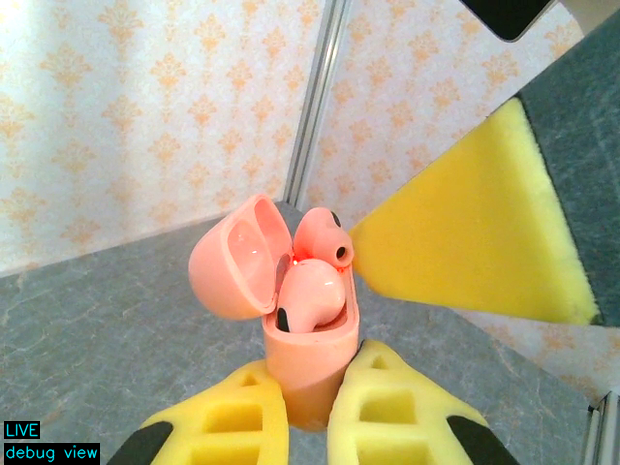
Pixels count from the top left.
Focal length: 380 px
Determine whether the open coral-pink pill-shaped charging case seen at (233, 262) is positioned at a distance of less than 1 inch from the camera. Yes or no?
no

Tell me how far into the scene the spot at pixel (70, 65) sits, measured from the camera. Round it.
19 inches

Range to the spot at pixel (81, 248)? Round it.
24 inches

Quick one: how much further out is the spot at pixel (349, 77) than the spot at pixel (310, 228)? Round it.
27 inches

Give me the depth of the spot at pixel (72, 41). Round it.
19 inches

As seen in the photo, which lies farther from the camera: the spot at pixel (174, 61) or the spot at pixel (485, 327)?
the spot at pixel (485, 327)

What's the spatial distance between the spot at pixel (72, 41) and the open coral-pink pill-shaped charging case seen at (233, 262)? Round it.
22 inches

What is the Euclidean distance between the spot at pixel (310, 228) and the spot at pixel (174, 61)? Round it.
23 inches

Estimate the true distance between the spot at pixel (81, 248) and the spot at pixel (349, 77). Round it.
24 inches

